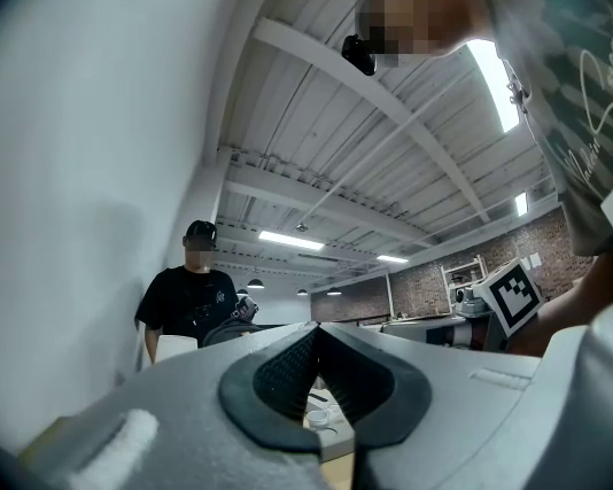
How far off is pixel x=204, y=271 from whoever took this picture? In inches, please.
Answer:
It's roughly 35 in from the lens.
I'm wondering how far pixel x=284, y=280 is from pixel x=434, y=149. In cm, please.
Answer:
Looks like 490 cm.
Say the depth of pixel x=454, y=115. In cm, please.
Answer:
It's 126 cm away.
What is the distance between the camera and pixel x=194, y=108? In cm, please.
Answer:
About 80 cm from the camera.
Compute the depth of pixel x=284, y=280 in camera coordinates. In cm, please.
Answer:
Roughly 533 cm.
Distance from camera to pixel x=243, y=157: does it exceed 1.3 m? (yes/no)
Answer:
Yes
